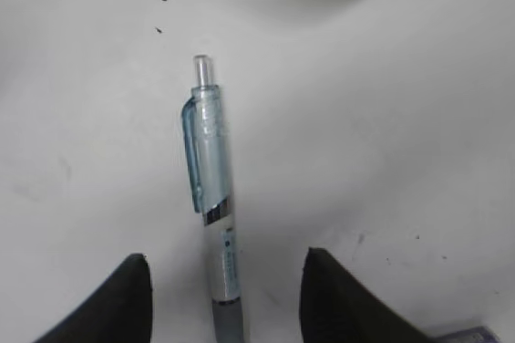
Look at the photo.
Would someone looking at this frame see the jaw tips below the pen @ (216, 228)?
yes

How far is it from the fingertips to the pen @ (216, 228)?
roughly 44mm

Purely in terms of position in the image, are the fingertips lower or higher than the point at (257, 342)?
higher

